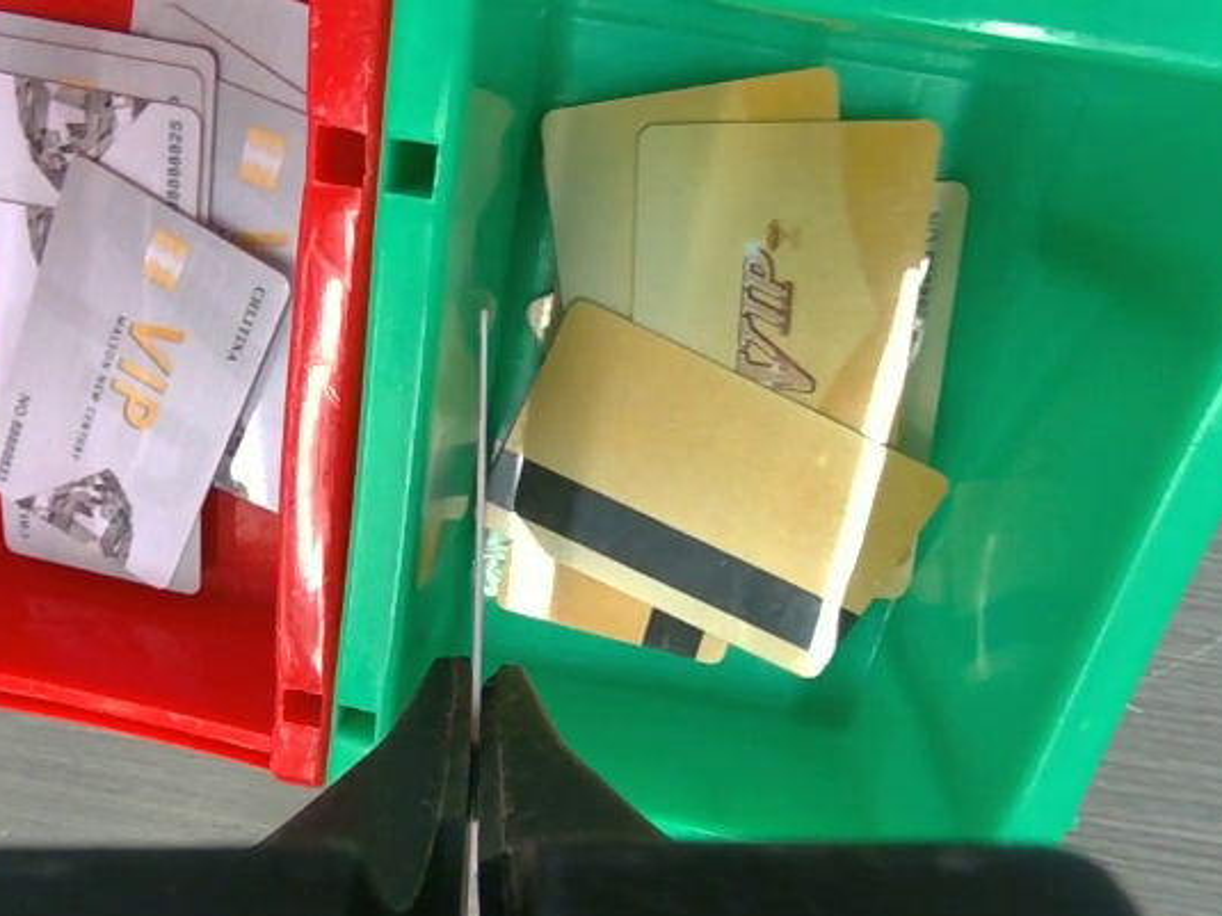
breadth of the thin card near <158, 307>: 2.1 in
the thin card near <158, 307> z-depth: 8.4 in
